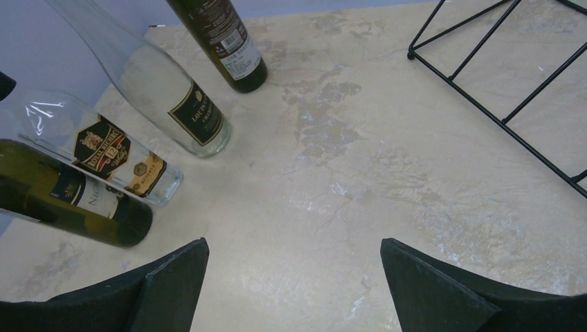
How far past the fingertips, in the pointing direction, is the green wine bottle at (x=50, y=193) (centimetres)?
14.4
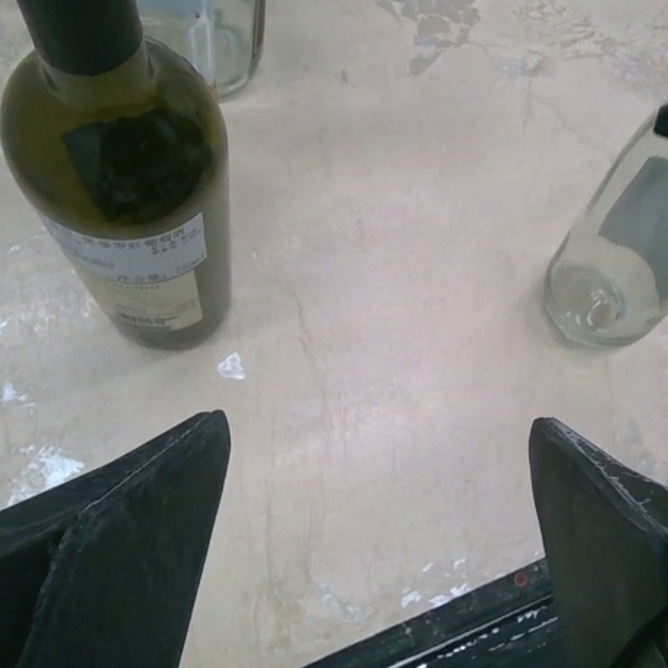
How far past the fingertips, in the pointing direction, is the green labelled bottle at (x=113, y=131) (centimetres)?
9.3
